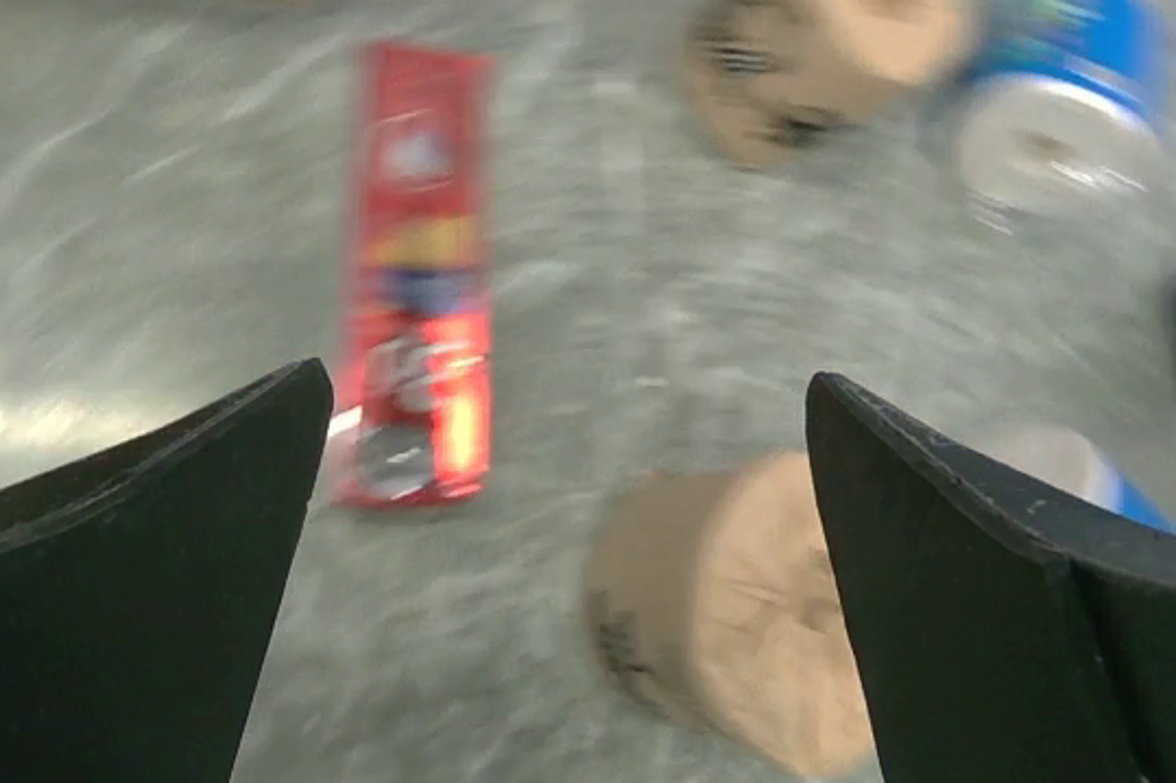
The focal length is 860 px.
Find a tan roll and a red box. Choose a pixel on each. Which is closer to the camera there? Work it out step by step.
Tan roll: pixel (714, 611), depth ≈ 28.5 cm
Red box: pixel (409, 437), depth ≈ 33.2 cm
Depths: 28.5 < 33.2
Closer to the camera: tan roll
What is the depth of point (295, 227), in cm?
37.2
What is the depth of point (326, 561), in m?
0.341
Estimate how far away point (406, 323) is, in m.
0.342
